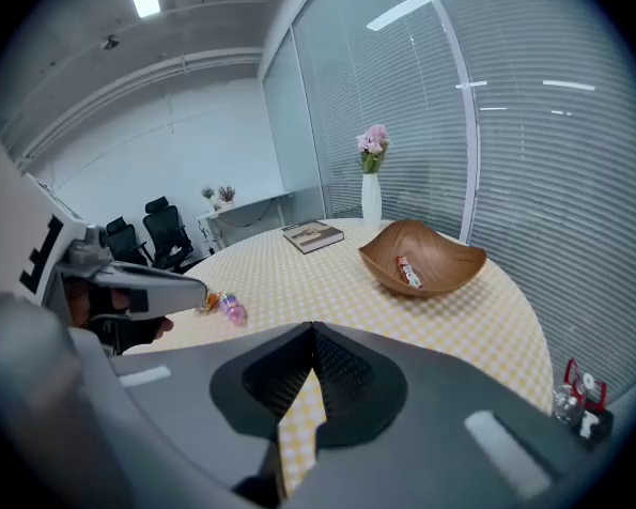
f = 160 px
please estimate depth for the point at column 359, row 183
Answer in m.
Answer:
0.926 m
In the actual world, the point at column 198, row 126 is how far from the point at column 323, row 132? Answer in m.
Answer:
1.828 m
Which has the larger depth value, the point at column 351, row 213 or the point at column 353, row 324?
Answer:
the point at column 351, row 213
